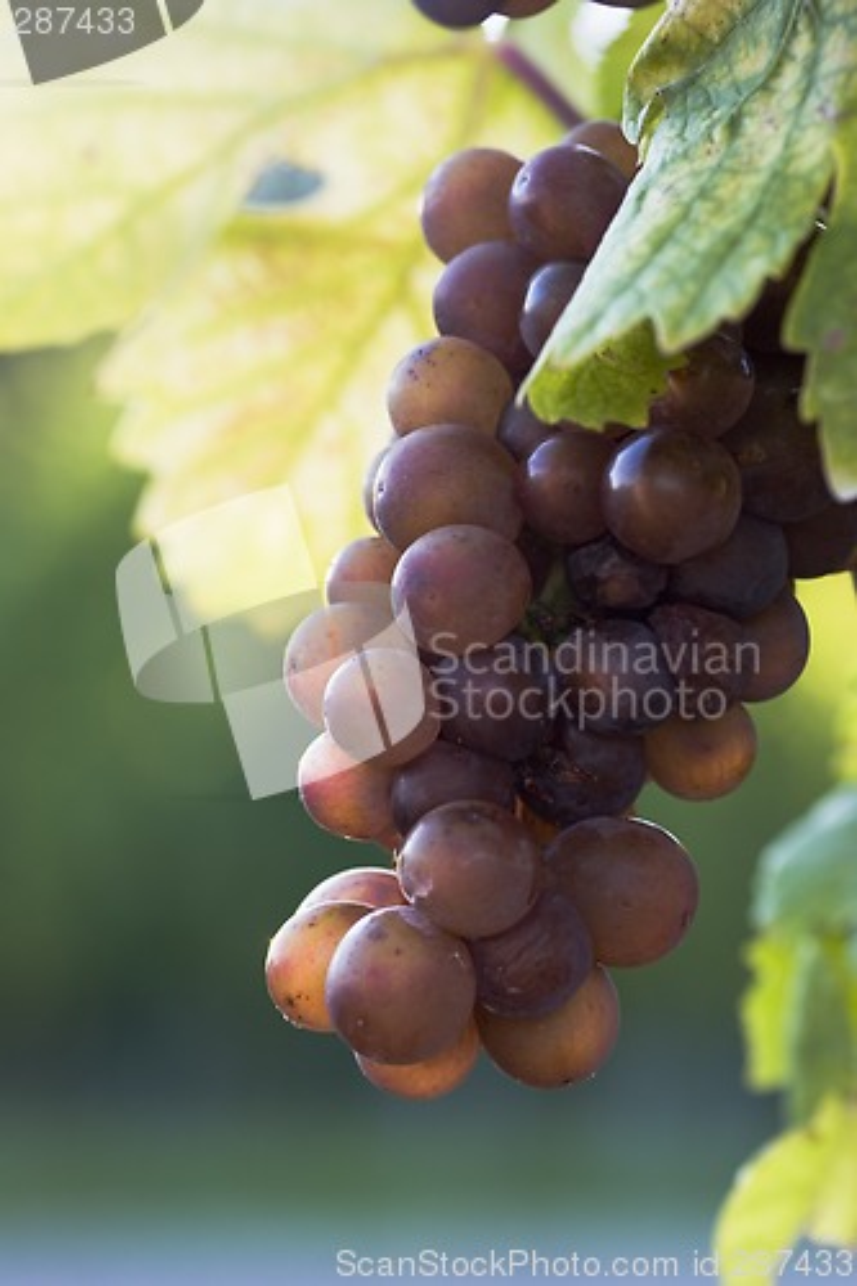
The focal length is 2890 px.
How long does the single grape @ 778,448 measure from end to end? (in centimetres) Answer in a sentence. I'd put the single grape @ 778,448 at 1.4 cm.
